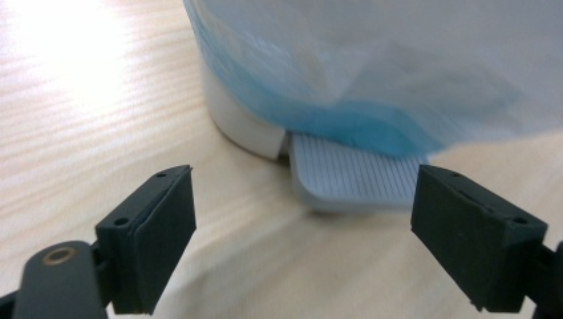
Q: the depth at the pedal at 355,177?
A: That's 5.5 inches.
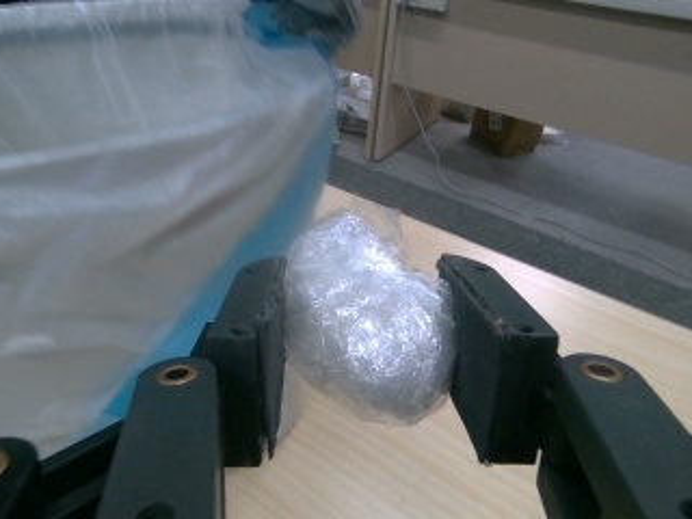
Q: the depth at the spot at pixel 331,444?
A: That's 12.7 inches.
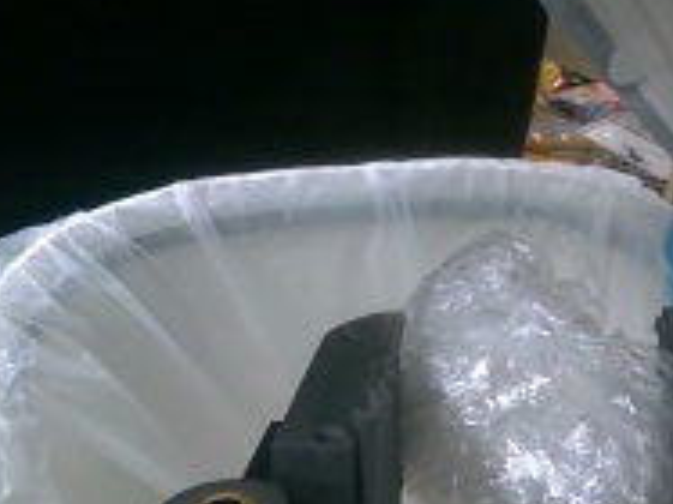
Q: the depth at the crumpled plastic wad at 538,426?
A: That's 3.5 inches.
